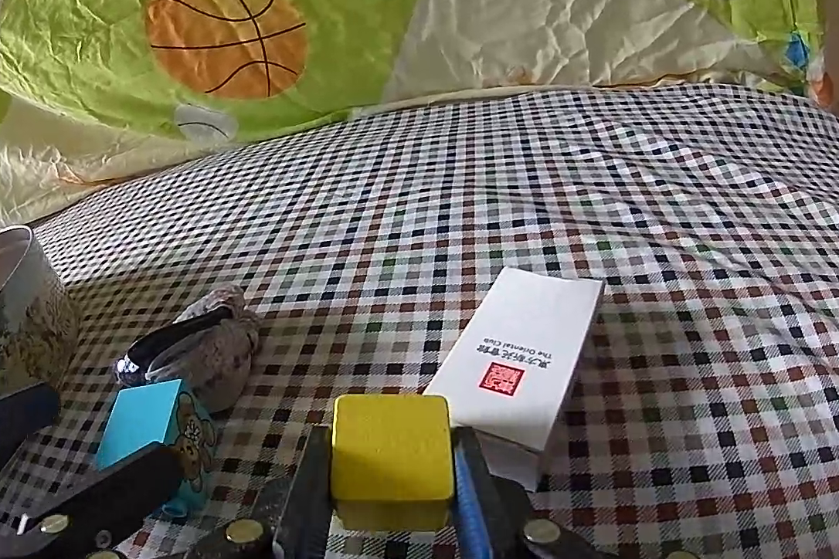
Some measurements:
Left/right direction to push the yellow block located at [390, 456] to the white carton located at [518, 366]: right.
For the yellow block located at [390, 456] versus the white carton located at [518, 366] in the camera frame, the vertical direction is down.
